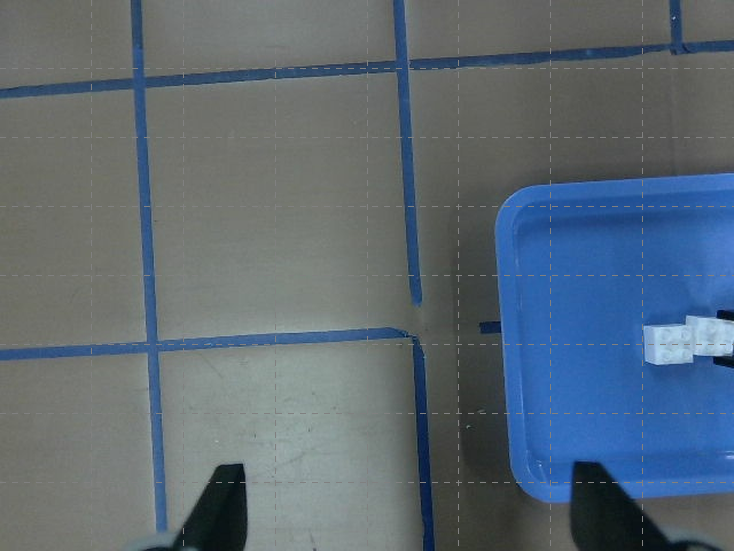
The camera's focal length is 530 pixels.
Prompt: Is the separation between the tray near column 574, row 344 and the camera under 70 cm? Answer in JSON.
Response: {"estimate": true}

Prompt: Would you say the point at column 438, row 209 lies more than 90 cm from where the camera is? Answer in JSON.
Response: {"estimate": false}

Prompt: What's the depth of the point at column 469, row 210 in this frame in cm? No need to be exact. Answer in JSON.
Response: {"estimate_cm": 48}

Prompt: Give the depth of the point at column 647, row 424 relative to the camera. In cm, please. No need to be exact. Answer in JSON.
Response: {"estimate_cm": 47}

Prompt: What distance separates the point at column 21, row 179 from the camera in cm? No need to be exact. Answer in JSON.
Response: {"estimate_cm": 49}

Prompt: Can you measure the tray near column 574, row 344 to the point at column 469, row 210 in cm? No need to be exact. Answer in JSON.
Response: {"estimate_cm": 15}

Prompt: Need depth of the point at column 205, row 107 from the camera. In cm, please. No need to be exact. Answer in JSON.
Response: {"estimate_cm": 49}

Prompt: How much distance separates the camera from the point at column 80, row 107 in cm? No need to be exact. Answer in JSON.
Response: {"estimate_cm": 49}

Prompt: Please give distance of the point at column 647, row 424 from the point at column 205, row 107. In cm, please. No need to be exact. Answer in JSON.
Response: {"estimate_cm": 49}

